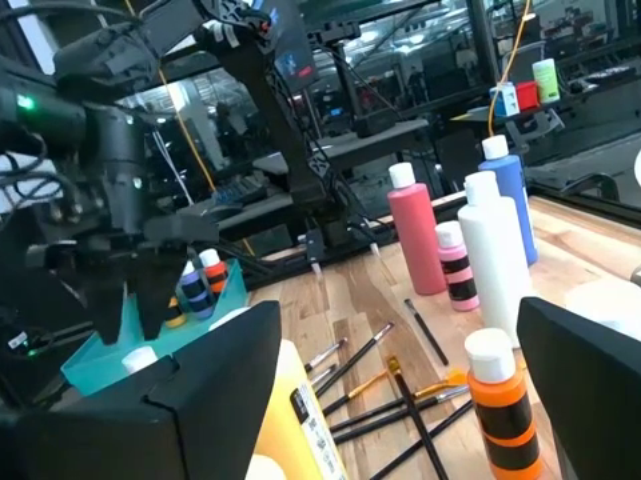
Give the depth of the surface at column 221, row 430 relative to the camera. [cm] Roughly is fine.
7 centimeters
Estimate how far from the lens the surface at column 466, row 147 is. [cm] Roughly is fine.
334 centimeters
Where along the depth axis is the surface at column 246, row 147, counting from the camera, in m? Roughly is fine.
3.27 meters
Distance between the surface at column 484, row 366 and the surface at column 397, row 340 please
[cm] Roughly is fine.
23 centimeters
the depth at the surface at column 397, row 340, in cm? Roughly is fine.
47 centimeters
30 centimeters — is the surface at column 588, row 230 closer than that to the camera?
no
